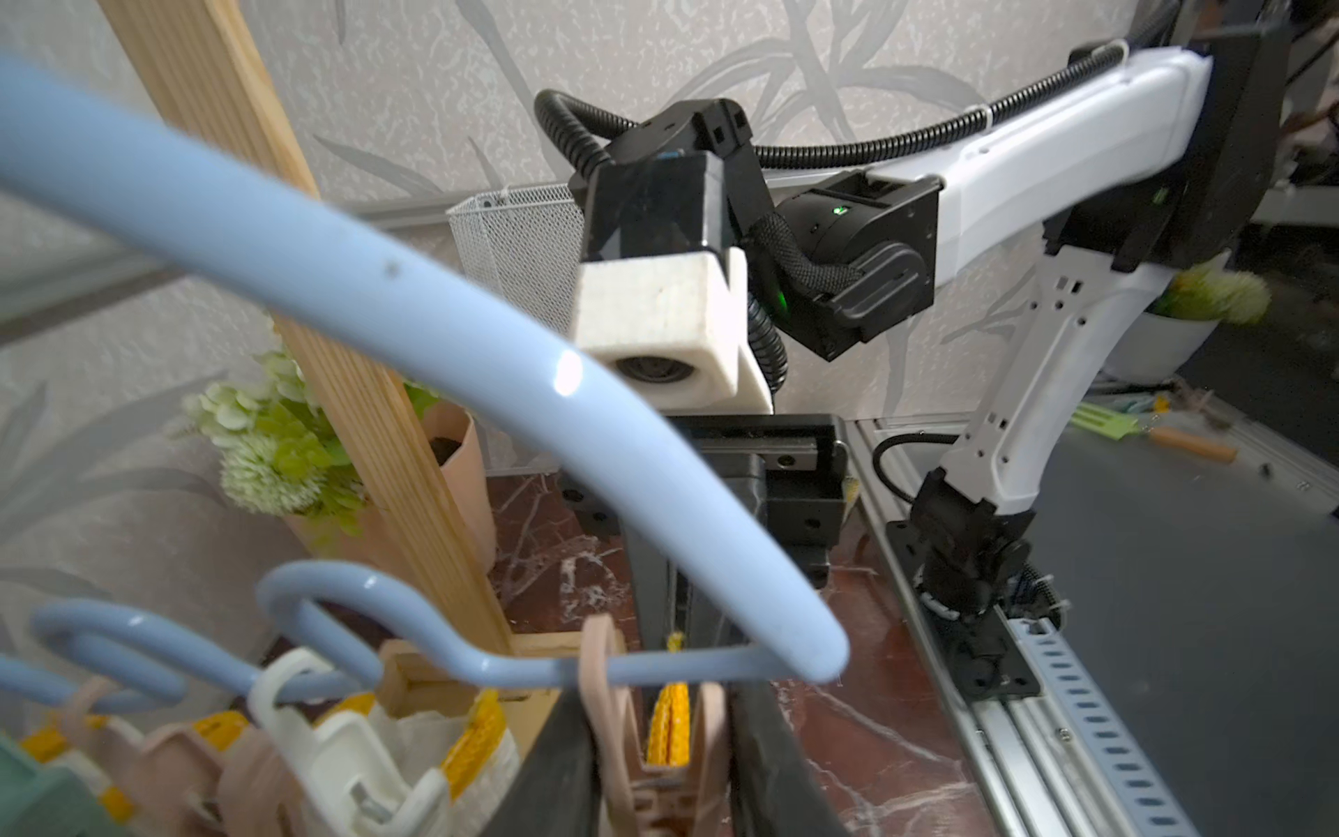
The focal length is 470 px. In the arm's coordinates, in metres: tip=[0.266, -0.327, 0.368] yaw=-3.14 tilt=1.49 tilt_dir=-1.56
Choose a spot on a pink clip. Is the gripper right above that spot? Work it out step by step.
Pink clip: pixel (616, 697)
Where the gripper would land: below the picture
Error right in the picture ≈ -0.006 m
Error up in the picture ≈ -0.013 m (measured parallel to the ground, though from here the point appears above the landing spot)
Picture right, in the arm's axes = (cos(yaw), sin(yaw)) = (cos(-3.14), sin(-3.14)) = (-1.000, -0.002)
Picture up, in the arm's axes = (-sin(yaw), cos(yaw)) = (0.002, -1.000)
Move = error right × picture right + error up × picture up = -0.006 × (-1.000, -0.002) + (-0.013) × (0.002, -1.000) = (0.006, 0.013) m
Goal = tip + move = (0.266, -0.327) + (0.006, 0.013) = (0.272, -0.314) m
Length of the move = √(0.006² + 0.013²) = 0.014 m
Lined up (within 0.02 m)? 0.014 < 0.02, so yes
